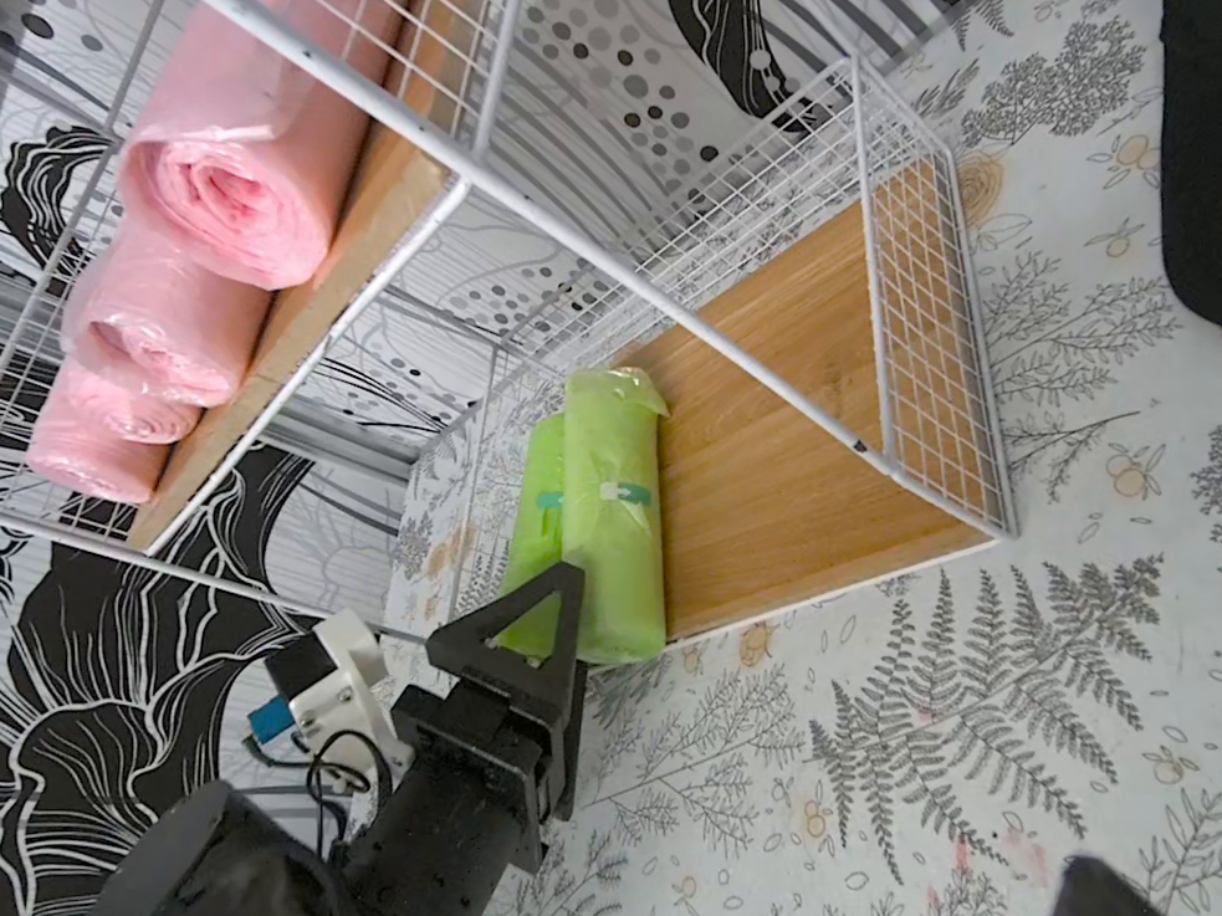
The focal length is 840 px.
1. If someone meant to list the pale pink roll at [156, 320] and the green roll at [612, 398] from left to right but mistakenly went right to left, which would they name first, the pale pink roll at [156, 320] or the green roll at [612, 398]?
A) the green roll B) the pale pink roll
A
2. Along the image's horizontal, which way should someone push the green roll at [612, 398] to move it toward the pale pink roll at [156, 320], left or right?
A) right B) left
B
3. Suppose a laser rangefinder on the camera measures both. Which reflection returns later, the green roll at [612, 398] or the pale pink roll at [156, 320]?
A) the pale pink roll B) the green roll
B
